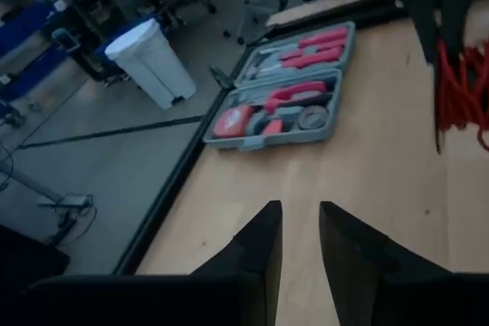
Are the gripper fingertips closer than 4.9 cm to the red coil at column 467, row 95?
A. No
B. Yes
A
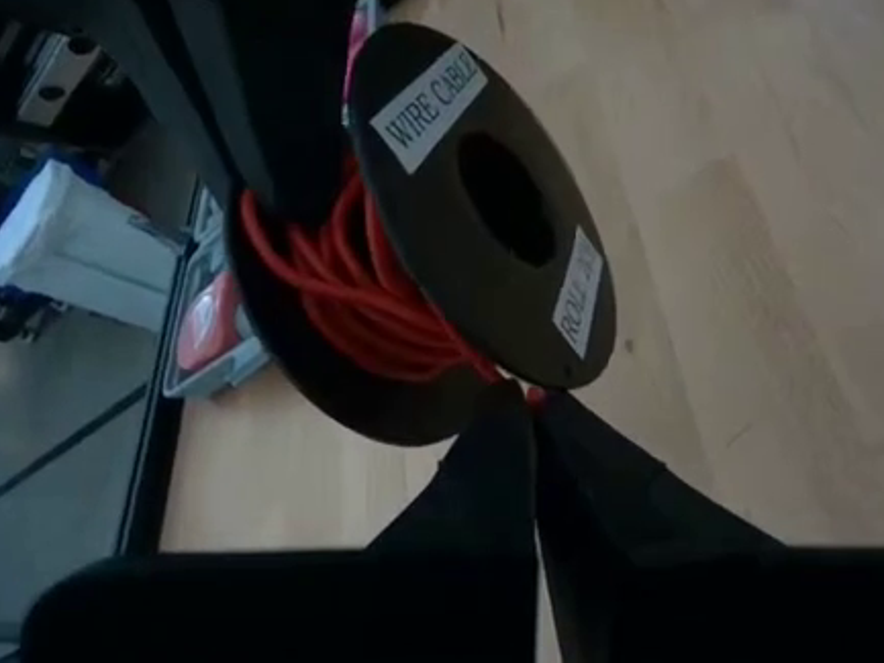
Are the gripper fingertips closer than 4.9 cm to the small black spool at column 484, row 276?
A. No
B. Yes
B
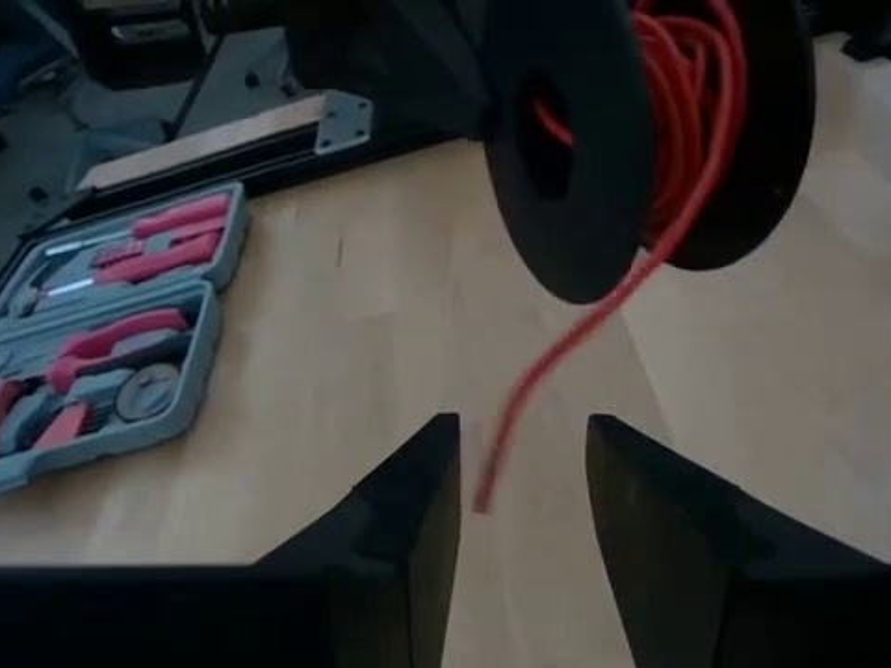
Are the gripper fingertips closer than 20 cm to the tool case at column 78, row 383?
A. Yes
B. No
B
